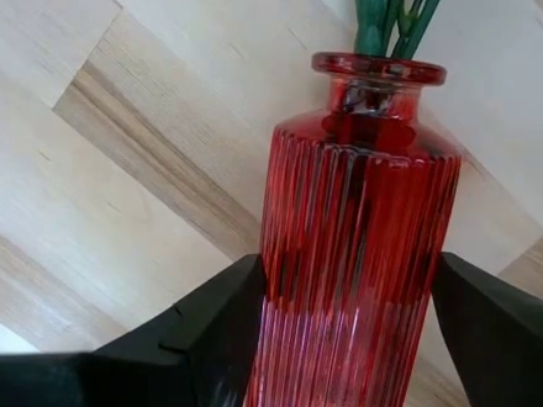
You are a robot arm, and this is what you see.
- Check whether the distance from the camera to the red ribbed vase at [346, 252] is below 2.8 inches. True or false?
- false
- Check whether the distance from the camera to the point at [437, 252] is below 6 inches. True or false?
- true
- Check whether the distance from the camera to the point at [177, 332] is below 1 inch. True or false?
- false
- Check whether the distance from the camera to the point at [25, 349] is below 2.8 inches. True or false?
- false
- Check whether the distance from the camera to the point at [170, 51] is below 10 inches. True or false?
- true
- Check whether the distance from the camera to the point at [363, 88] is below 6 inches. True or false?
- true
